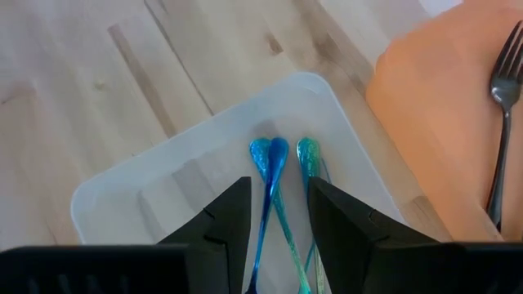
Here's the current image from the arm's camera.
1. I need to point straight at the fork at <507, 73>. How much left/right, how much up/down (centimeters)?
20.3 centimeters right and 3.3 centimeters up.
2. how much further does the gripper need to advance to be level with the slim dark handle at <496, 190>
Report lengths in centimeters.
Estimated 9.7 centimeters.
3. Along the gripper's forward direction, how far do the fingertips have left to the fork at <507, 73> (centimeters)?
Around 14.0 centimeters forward.
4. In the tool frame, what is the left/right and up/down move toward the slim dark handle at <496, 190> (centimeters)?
18.6 centimeters right and 5.7 centimeters down.
